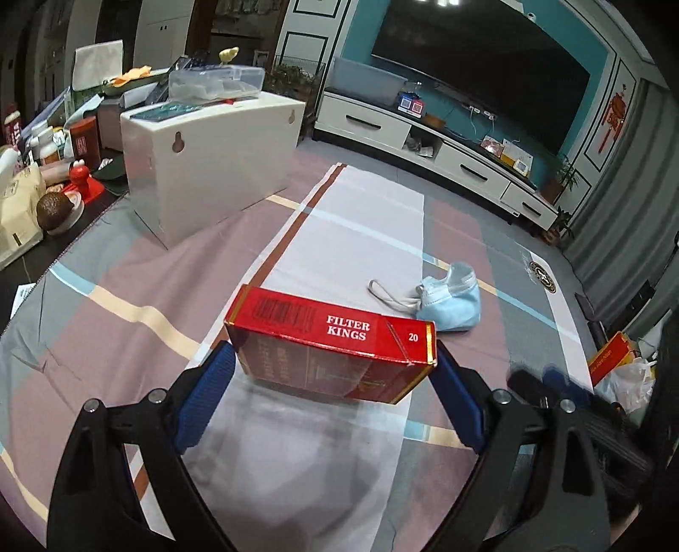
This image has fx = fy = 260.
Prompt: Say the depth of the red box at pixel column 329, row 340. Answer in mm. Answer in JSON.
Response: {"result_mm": 96}

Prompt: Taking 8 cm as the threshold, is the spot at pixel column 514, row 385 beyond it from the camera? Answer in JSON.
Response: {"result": true}

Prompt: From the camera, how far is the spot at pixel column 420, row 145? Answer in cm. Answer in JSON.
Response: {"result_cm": 157}

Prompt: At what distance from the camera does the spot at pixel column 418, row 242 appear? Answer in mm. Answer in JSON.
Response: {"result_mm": 328}

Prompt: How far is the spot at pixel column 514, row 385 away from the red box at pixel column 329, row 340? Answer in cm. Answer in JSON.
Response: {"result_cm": 13}

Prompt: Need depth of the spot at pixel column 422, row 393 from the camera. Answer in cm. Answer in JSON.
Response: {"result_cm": 19}

